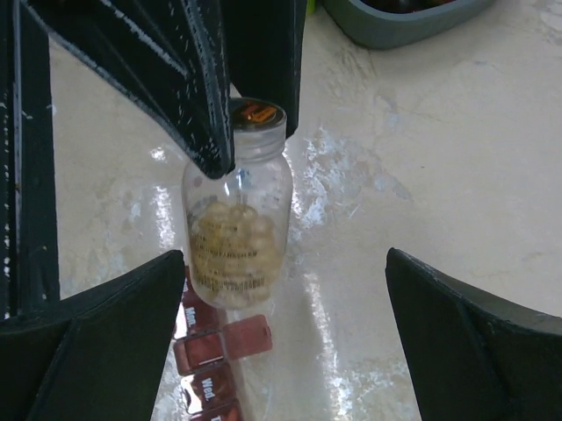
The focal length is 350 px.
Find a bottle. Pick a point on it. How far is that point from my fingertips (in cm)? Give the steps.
Where the fingertips would meet: at (284, 257), depth ≈ 14.9 cm
Bottle: at (237, 214), depth ≈ 14.2 cm
Ahead = object depth − fingertip depth = 14.2 − 14.9 = -0.7 cm
Right of the fingertips ≈ -1.9 cm
Down from the fingertips ≈ -1.8 cm
Total distance = √(ahead² + right² + down²) = √((-0.7)² + (-1.9)² + (-1.8)²) = 2.7 cm
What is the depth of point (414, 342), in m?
0.12
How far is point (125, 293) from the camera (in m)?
0.09
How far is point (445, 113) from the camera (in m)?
0.37
